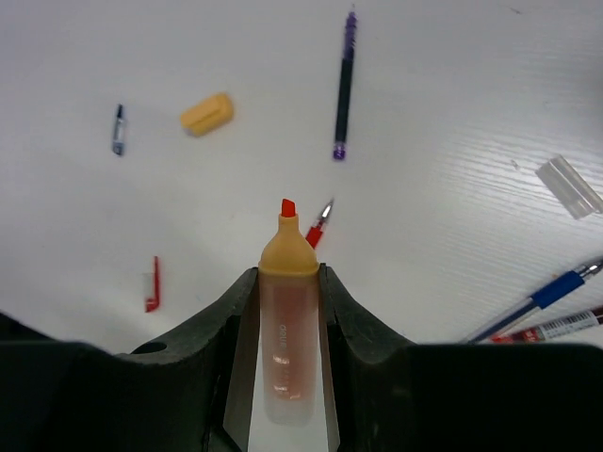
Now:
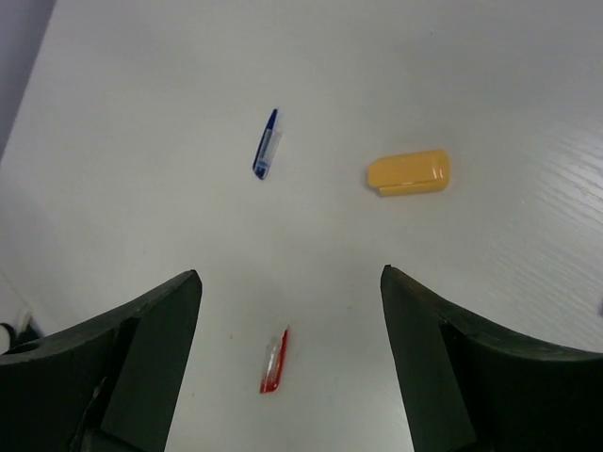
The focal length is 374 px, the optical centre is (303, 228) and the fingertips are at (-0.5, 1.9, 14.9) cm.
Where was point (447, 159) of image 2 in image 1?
[227, 97]
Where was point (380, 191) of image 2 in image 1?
[195, 133]
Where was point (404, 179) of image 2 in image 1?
[201, 115]
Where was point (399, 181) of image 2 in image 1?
[198, 118]
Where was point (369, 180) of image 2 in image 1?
[182, 124]
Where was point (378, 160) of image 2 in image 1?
[185, 110]
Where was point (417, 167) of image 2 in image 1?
[206, 104]
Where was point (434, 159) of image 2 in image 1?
[216, 98]
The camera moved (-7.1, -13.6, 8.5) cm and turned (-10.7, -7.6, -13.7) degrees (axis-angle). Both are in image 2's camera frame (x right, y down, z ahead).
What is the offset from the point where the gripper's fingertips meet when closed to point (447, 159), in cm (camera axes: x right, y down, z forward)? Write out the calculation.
Match in image 1: (227, 97)
Lens distortion: small
Corrected for the turn = (227, 97) rotated by (10.7, 7.6, 13.7) degrees = (317, 5)
Disparity in y = 5 - 159 = -154 px
Pixels from centre = 5 - 228 = -223 px
Depth = (focal length × move down - pixels from centre × move ahead) / disparity = (374 × (-13.6) - (-223) × 8.5) / (-154) = (-5086.4 - (-1895.5)) / (-154) = -3190.9 / (-154) = 20.7 cm
Right of the camera = (x - centre x) × depth / focal length = (447 - 303) × 20.7 / 374 = 8.0 cm
Down from the camera = (y - centre y) × depth / focal length = (159 - 228) × 20.7 / 374 = -3.8 cm
Offset = (right, down, depth) - fingertips = (8.0, -3.8, 20.7) - (-0.5, 1.9, 14.9) = (8.5, -5.7, 5.8) cm
Between the fingers? no
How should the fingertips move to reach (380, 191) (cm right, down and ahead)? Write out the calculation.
Match in image 1: (195, 133)
Lens distortion: small
Corrected for the turn = (195, 133) rotated by (10.7, 7.6, 13.7) degrees = (276, 39)
Disparity in y = 39 - 191 = -152 px
Pixels from centre = 39 - 228 = -189 px
Depth = (focal length × move down - pixels from centre × move ahead) / disparity = (374 × (-13.6) - (-189) × 8.5) / (-152) = (-5086.4 - (-1606.5)) / (-152) = -3479.9 / (-152) = 22.9 cm
Right of the camera = (x - centre x) × depth / focal length = (380 - 303) × 22.9 / 374 = 4.7 cm
Down from the camera = (y - centre y) × depth / focal length = (191 - 228) × 22.9 / 374 = -2.3 cm
Offset = (right, down, depth) - fingertips = (4.7, -2.3, 22.9) - (-0.5, 1.9, 14.9) = (5.2, -4.2, 8.0) cm
Between the fingers? no
